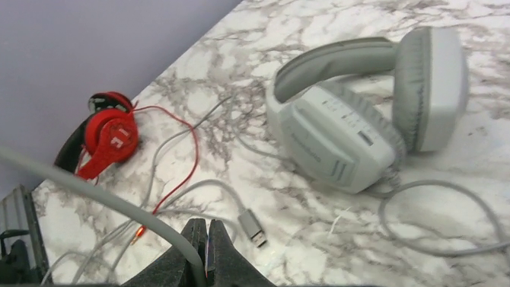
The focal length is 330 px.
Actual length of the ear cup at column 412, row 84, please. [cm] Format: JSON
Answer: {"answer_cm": 10.7}
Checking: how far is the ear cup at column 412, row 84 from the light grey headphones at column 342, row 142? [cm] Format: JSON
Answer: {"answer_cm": 6.7}
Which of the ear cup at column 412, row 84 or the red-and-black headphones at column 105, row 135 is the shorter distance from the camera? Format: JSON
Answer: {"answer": "ear cup"}
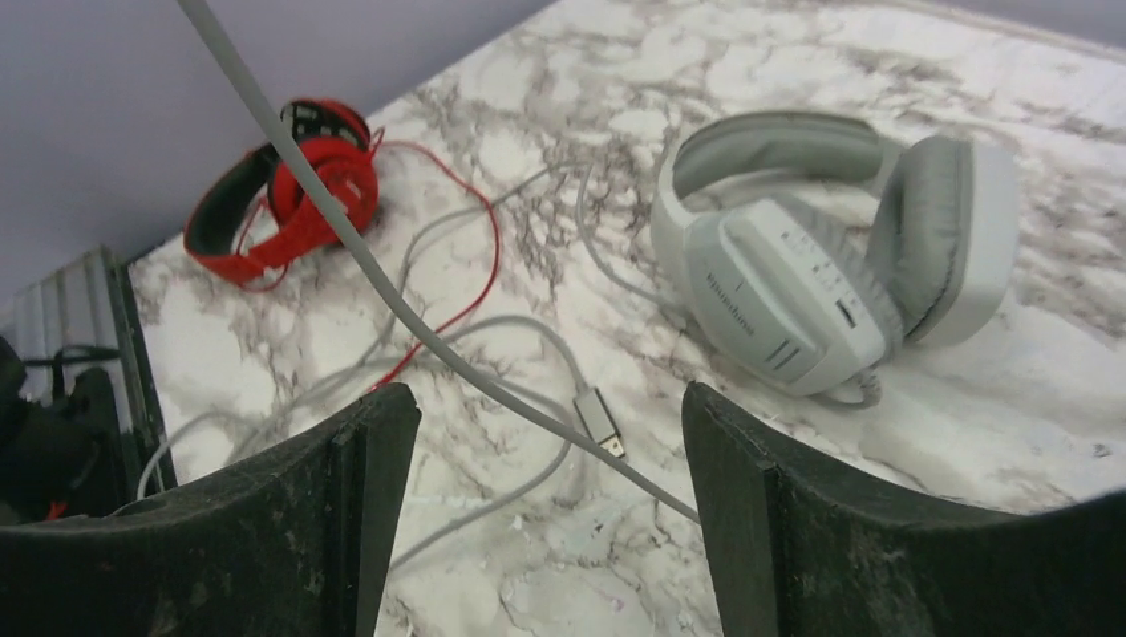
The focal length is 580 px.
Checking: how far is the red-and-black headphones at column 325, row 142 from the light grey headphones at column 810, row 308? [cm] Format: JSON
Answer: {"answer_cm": 38.8}
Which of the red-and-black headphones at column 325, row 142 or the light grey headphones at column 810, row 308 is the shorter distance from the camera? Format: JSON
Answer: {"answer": "light grey headphones"}
